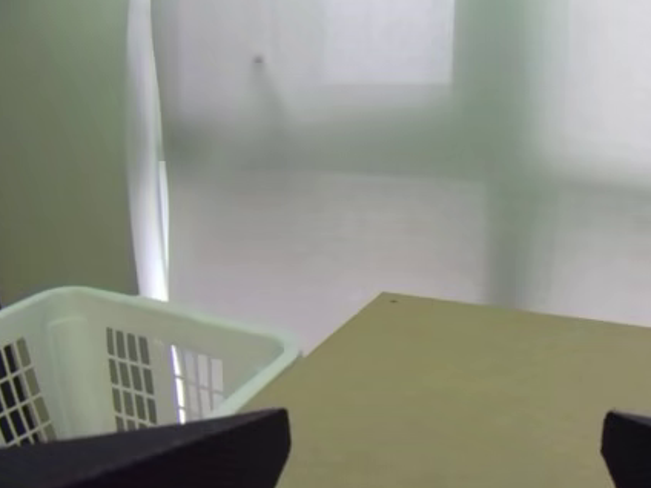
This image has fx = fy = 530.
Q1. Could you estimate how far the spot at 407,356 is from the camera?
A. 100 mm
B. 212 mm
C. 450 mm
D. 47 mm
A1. C.

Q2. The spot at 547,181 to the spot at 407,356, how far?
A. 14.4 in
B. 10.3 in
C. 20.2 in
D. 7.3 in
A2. B.

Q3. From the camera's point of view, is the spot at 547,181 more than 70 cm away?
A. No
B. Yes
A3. A.

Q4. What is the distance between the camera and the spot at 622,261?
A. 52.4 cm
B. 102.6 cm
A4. A.

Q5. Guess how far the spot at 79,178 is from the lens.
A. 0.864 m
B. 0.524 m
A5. A.

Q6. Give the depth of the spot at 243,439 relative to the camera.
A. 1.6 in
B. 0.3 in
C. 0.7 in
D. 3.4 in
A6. D.

